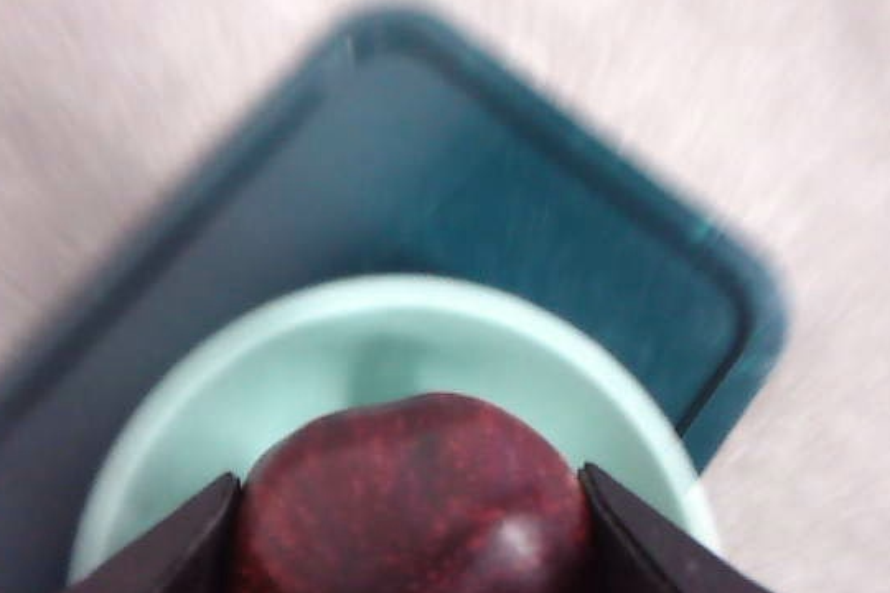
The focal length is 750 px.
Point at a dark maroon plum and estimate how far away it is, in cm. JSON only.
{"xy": [412, 539], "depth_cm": 8.9}
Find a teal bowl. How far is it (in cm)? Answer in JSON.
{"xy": [358, 341], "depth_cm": 16.8}
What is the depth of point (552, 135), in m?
0.226
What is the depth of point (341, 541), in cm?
9.1
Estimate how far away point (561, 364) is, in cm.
15.8
